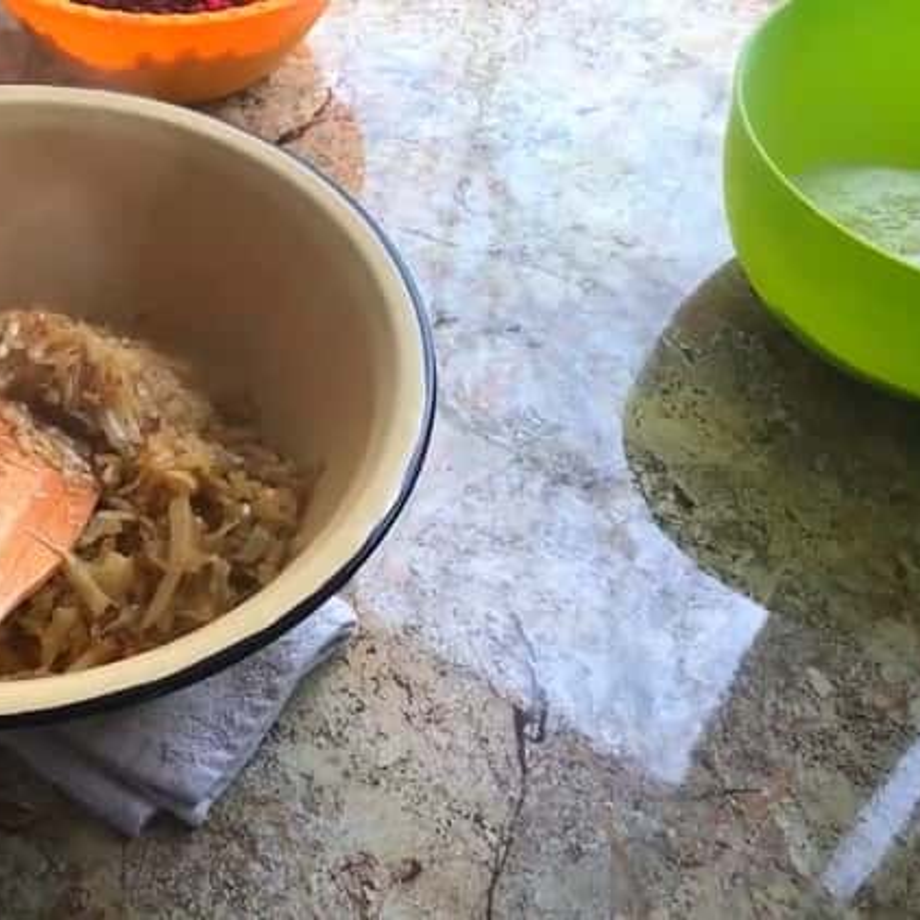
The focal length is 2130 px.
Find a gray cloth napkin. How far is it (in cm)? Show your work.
Location: (182, 735)
Edges: (64, 792), (352, 631)
Apparent size = √((352 − 64)² + (792 − 631)²) = 330 px
True size ≈ 10.6 cm
Distance from the camera = focal length × true size / apparent size = 2130 × 10.6 / 330 = 68.4 cm
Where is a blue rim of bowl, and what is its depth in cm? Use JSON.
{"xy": [182, 672], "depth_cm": 61.5}
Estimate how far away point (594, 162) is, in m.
0.947
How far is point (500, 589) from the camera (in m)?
0.753
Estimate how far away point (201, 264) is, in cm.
81.1
